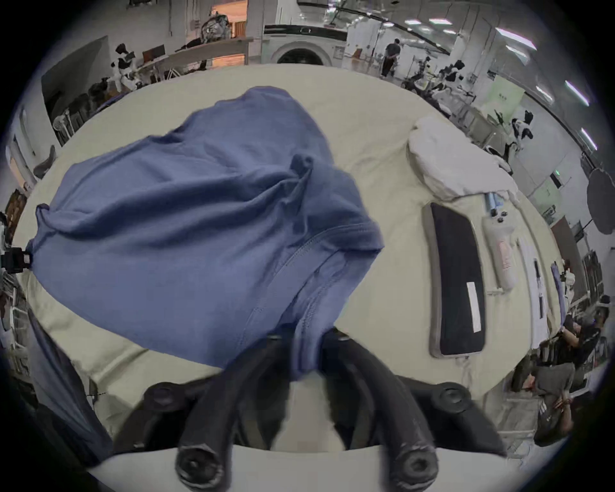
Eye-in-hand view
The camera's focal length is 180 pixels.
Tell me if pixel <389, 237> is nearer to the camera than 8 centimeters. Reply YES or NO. NO.
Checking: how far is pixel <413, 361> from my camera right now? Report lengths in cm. 11.0 centimeters.
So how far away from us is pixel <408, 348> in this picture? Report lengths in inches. 4.5 inches.
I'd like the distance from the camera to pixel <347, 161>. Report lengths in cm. 19.3 centimeters.
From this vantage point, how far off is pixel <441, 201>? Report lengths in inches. 7.4 inches.
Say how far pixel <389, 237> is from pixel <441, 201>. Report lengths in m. 0.112 meters.
